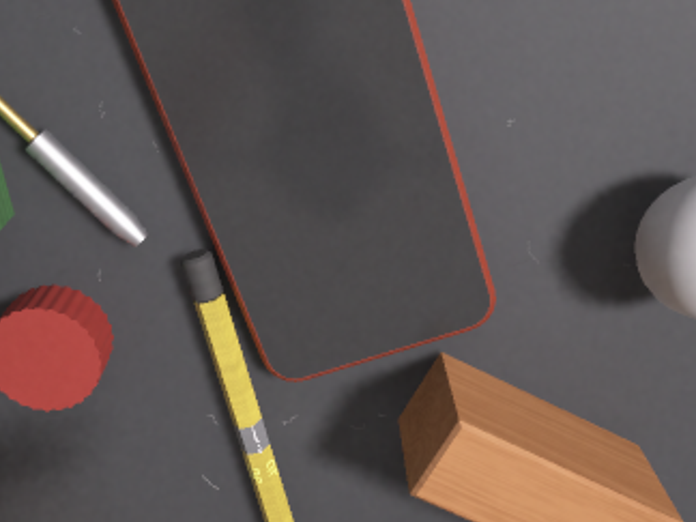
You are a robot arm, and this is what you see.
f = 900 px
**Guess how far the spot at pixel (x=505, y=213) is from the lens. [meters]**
Close to 0.26 m.

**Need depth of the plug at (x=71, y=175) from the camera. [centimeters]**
The camera is 25 cm from the plug at (x=71, y=175).

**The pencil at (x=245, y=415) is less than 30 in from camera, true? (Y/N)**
Y

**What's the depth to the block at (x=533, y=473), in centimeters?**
25 cm or so.

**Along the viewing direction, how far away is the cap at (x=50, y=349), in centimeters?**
About 26 cm from the camera.

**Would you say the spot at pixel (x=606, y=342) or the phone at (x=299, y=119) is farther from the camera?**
Farther: the spot at pixel (x=606, y=342)

